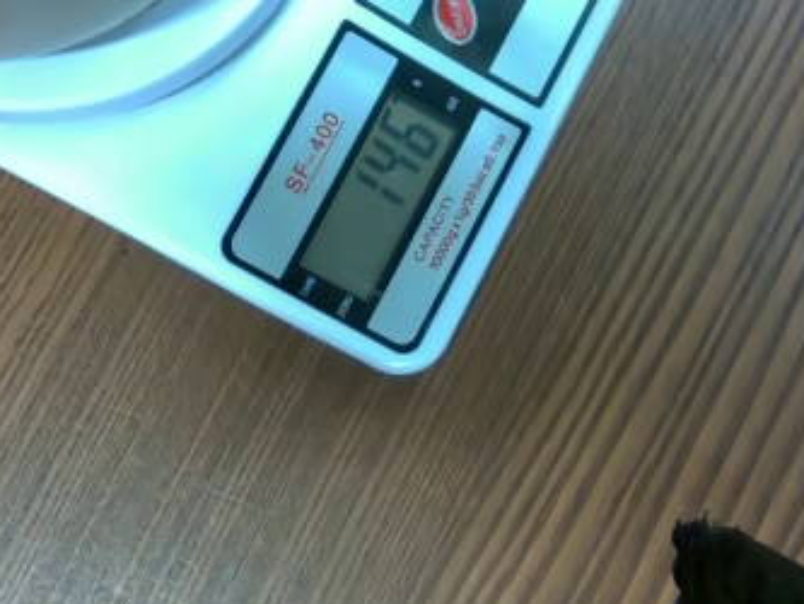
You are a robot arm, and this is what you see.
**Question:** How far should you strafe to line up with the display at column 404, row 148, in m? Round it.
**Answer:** Right 0.02 m

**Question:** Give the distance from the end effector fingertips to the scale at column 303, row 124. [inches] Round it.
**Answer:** Approximately 5 in

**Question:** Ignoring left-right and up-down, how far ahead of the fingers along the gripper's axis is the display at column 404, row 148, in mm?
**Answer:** Approximately 125 mm

